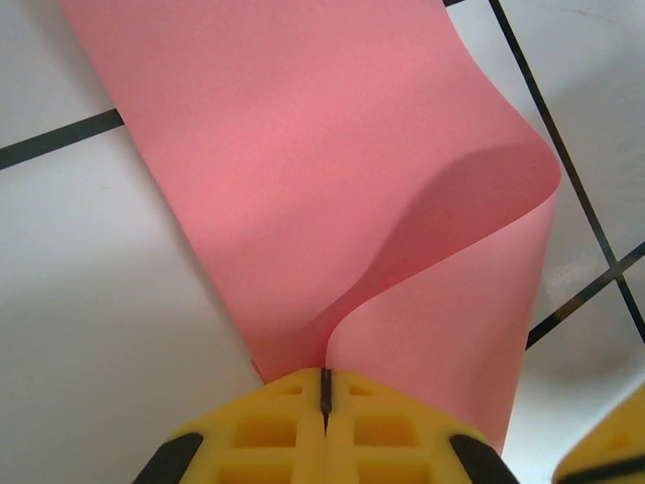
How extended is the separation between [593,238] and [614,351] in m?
0.037

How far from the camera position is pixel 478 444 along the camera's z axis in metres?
0.061

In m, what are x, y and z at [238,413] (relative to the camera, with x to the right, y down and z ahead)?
(-0.015, 0.030, 0.071)

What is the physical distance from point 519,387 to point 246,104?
10.8cm

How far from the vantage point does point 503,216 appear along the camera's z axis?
0.115 metres

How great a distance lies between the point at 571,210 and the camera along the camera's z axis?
0.126 meters

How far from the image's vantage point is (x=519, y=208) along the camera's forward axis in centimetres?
11.7

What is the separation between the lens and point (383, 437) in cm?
7.3

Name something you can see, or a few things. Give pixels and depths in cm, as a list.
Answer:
- sheet (302, 182): 9.6 cm

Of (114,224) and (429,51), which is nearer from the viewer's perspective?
(114,224)

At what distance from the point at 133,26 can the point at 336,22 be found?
0.049 metres

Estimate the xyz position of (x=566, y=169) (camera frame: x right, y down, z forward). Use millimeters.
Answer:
(79, -24, 127)

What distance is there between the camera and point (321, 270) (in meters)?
0.096

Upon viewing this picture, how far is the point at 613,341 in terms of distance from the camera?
0.417 ft

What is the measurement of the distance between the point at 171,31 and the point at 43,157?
0.040 meters

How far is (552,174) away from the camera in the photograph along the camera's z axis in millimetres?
123

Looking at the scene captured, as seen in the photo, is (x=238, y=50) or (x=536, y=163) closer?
(x=238, y=50)

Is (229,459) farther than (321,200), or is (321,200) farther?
(321,200)
